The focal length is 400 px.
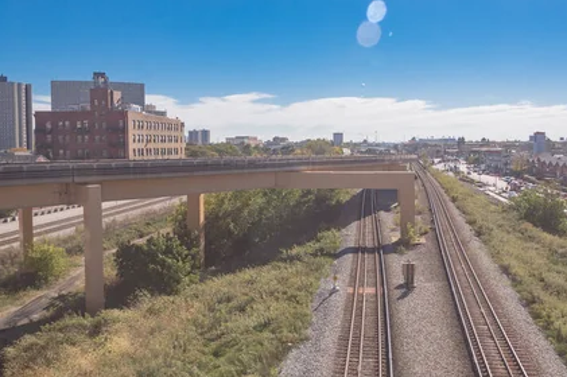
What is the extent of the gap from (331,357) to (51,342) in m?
12.0

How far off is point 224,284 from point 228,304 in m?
3.74

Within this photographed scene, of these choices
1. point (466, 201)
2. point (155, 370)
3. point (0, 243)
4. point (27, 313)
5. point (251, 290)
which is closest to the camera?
point (155, 370)

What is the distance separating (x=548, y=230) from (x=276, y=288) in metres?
31.7

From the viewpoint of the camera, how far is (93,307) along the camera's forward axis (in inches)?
843

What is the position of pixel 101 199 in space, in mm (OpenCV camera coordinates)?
(-9203, 543, 21522)

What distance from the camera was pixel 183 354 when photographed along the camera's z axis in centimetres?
1440

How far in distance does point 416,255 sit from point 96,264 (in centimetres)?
1863

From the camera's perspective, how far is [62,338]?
18136 mm

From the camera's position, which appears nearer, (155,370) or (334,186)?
(155,370)

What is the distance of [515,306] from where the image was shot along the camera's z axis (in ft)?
55.8

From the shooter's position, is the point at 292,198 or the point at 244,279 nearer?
the point at 244,279

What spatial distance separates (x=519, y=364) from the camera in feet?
40.5

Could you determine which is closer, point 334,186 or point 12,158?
point 334,186

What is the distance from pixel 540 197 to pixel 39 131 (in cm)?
6675

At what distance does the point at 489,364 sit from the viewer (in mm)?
12548

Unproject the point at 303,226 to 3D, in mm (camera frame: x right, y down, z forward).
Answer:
(2023, 3587, 37775)

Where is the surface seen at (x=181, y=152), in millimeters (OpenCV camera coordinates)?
(-19308, -6954, 78499)

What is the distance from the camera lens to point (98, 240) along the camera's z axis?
70.0 ft

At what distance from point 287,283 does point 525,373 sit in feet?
37.8

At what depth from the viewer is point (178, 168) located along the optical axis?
24528 mm

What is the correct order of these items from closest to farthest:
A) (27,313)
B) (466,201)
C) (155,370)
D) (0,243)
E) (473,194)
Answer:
(155,370), (27,313), (0,243), (466,201), (473,194)

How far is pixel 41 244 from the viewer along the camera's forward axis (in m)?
30.9
